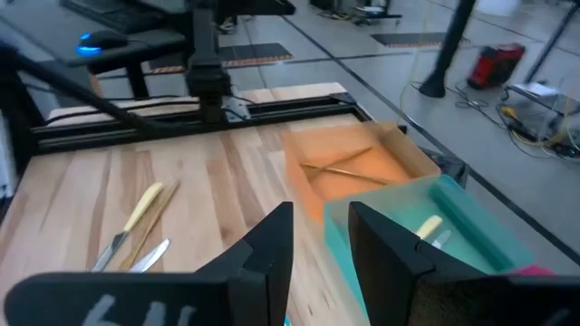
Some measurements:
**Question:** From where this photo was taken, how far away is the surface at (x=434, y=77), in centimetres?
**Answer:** About 276.1 cm

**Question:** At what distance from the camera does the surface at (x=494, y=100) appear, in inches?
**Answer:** About 111.4 in

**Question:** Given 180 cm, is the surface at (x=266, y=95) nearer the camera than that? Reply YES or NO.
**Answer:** YES

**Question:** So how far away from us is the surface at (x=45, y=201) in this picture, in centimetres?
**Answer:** About 49.7 cm

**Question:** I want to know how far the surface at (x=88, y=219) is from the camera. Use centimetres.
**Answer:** About 47.7 cm

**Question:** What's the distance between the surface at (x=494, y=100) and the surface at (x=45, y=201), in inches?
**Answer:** About 133.9 in

